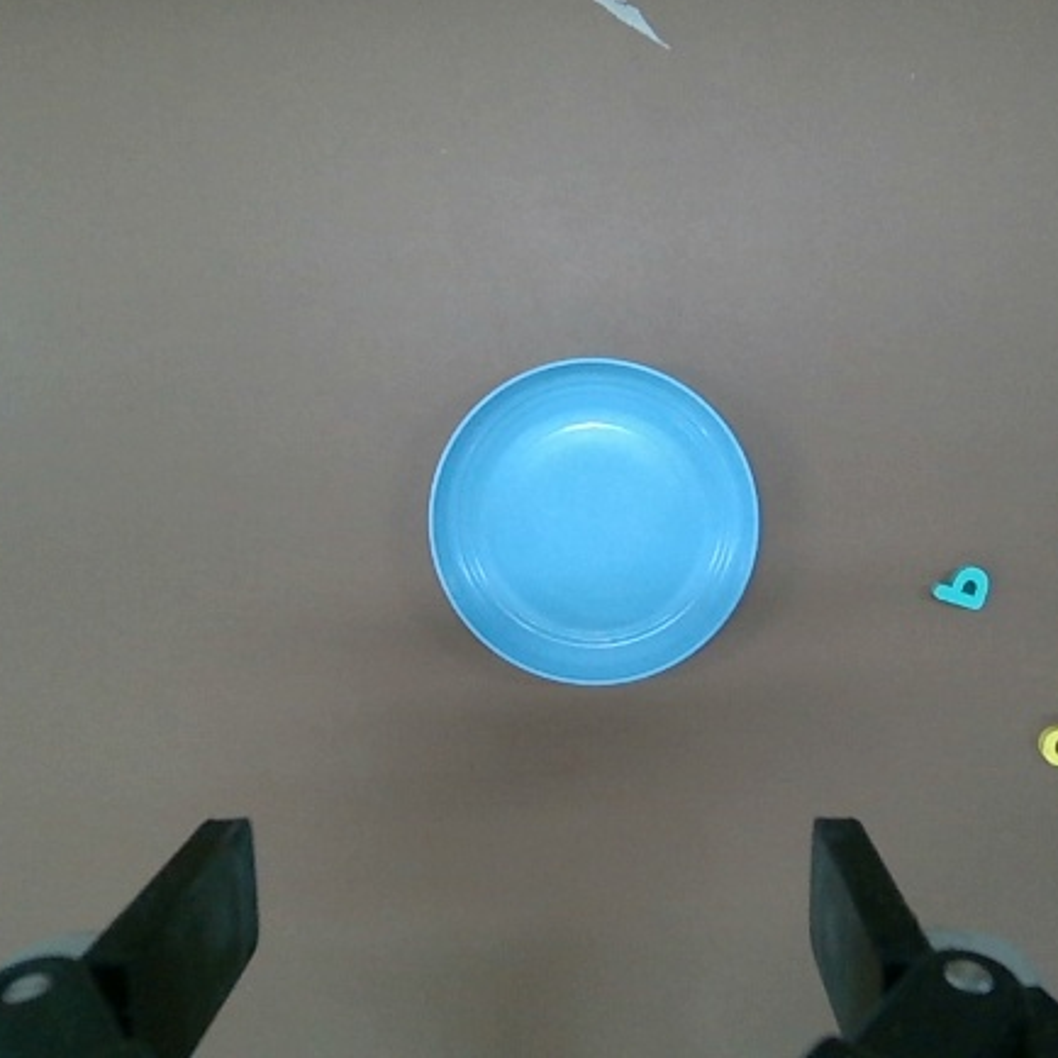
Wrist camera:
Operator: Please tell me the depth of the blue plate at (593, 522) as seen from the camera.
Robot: About 586 millimetres from the camera.
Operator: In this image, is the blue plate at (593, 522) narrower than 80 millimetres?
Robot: No
